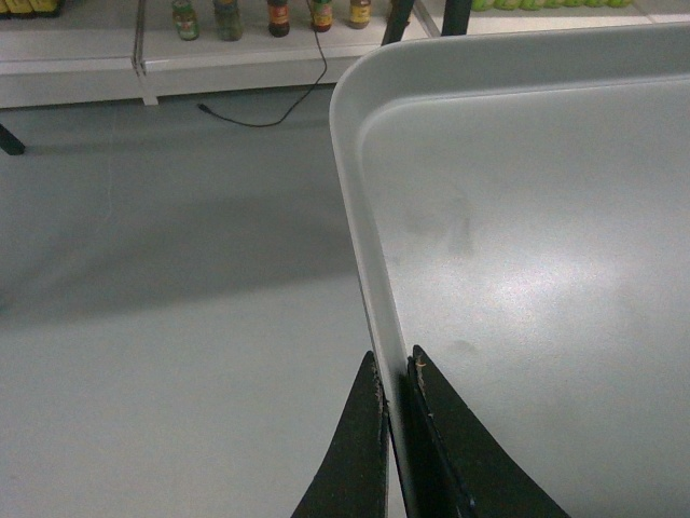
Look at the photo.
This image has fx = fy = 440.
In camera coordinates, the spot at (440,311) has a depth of eleven centimetres.
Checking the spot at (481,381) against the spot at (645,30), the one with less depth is the spot at (481,381).
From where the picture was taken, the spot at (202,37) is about one hundred thirty-two centimetres away.
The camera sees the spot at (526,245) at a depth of twelve centimetres.
